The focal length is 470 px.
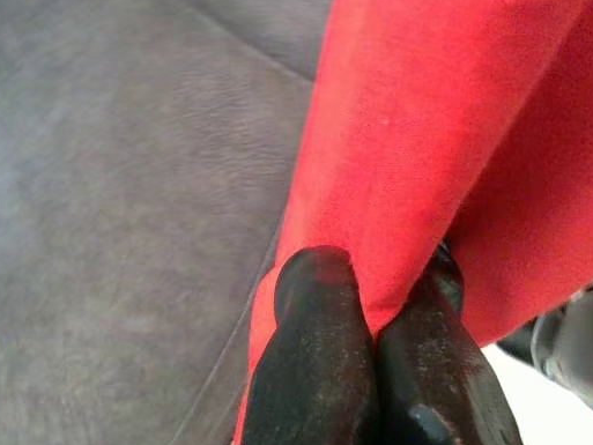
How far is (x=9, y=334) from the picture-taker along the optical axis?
0.972 feet

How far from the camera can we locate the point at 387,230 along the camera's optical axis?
0.215 feet

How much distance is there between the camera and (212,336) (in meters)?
0.299

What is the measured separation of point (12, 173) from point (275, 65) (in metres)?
0.180

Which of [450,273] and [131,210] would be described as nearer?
[450,273]

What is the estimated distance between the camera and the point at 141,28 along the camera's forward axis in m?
0.307

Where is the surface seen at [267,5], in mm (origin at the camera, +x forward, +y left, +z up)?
(296, 17, 134)

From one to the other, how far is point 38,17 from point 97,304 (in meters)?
0.197

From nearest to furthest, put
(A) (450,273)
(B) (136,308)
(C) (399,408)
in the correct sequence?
1. (C) (399,408)
2. (A) (450,273)
3. (B) (136,308)

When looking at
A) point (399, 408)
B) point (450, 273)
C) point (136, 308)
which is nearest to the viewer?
point (399, 408)

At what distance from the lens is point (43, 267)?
11.60 inches

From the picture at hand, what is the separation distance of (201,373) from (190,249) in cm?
8.2

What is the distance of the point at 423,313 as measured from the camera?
0.064 metres

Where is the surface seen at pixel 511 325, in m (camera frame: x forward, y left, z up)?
(0.102, -0.048, -0.023)

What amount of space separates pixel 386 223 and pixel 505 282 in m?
0.044

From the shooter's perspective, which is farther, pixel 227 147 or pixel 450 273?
pixel 227 147

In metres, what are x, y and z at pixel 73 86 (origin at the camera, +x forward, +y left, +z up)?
(0.308, 0.140, 0.086)

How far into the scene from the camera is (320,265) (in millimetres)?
75

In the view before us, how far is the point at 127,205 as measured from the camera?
0.952ft

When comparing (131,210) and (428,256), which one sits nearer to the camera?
(428,256)

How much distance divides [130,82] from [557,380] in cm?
33.7

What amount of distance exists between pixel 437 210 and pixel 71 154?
11.31 inches

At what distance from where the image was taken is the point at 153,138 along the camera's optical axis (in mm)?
293
